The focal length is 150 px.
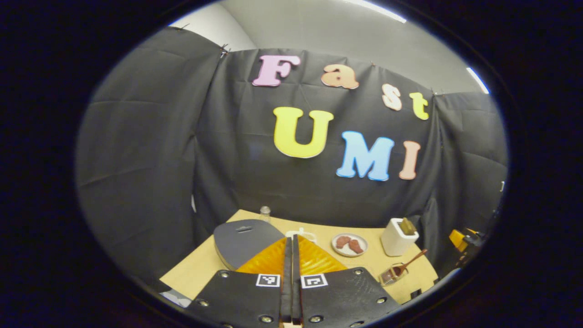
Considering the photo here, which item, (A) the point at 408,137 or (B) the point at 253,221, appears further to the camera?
(A) the point at 408,137

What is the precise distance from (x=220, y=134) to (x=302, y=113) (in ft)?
1.815

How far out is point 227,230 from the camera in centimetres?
42.8

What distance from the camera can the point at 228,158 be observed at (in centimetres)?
90.0

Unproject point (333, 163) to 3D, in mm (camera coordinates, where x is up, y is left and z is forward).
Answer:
(31, -262, 886)

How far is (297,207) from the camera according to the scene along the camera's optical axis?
0.945 meters

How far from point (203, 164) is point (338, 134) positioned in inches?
36.33

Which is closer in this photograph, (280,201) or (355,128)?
(355,128)

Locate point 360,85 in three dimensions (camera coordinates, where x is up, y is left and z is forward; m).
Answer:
(0.658, -0.491, 0.787)

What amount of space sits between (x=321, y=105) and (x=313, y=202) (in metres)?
0.720

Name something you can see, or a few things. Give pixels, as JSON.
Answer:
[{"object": "spoon", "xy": [415, 258]}]

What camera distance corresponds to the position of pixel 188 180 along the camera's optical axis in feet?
2.565

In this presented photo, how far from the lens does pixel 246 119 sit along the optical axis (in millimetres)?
880

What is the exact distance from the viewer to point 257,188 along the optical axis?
94.6 cm

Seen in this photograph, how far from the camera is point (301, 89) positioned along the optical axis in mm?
829

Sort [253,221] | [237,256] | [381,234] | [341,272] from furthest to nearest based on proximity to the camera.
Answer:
[381,234] → [253,221] → [237,256] → [341,272]

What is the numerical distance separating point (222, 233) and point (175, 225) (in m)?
0.598

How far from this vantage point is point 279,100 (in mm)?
850
